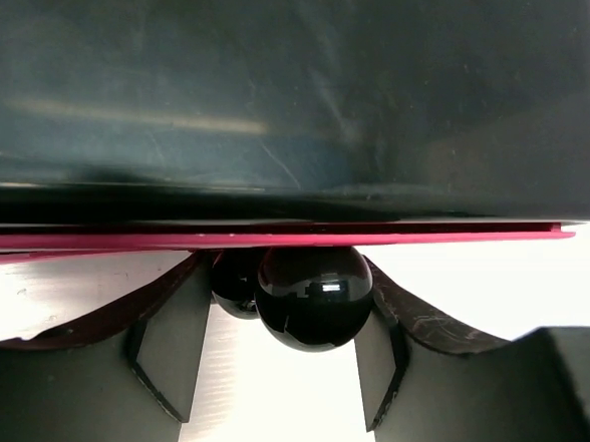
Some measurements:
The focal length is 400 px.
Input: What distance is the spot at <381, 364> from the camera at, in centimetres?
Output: 9.4 centimetres.
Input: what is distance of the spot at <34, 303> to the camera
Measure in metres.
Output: 0.203 metres.
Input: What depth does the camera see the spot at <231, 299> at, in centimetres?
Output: 13.9 centimetres.
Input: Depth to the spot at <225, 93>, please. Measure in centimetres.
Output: 6.3 centimetres.
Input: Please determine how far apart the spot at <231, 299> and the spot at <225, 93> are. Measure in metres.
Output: 0.090 metres.
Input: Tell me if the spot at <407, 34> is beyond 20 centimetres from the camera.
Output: No.
